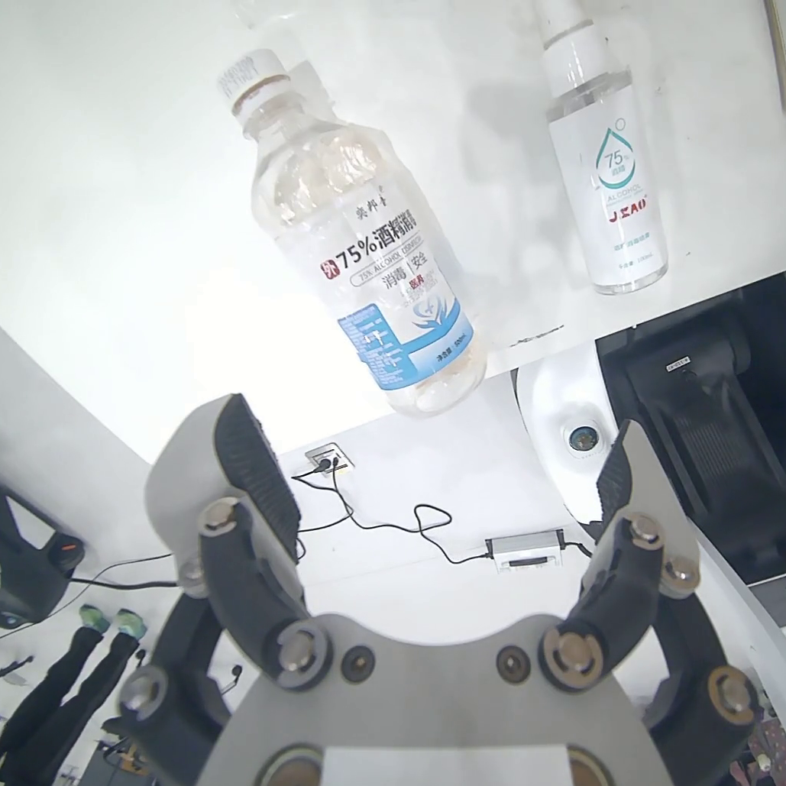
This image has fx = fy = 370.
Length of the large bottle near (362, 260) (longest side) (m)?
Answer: 0.183 metres
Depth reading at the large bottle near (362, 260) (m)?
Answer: 0.161 metres
